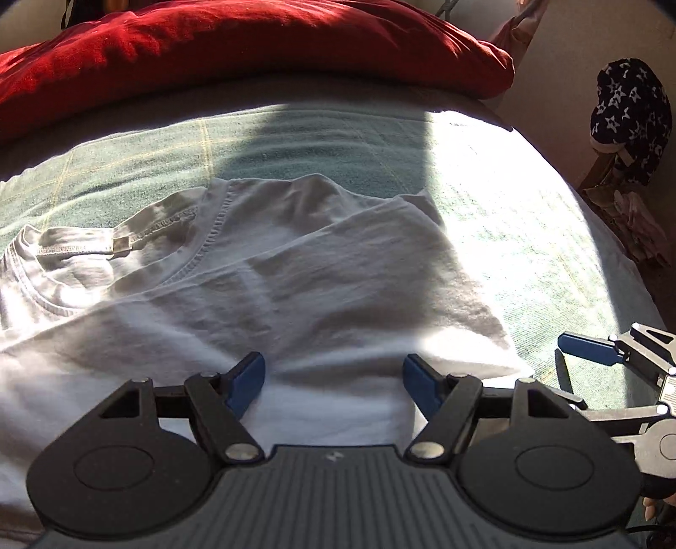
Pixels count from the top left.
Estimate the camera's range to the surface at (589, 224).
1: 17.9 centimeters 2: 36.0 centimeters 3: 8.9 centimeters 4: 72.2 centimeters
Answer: 2
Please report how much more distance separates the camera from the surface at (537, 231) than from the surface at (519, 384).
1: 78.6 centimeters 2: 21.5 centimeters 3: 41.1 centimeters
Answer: 2
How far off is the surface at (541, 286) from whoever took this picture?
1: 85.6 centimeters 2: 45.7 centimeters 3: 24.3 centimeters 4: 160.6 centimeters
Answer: 3
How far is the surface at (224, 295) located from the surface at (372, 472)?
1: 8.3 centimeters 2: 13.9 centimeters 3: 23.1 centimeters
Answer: 2
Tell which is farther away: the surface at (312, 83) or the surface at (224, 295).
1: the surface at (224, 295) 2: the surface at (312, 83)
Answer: 2
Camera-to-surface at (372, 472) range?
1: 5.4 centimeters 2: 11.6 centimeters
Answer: 1
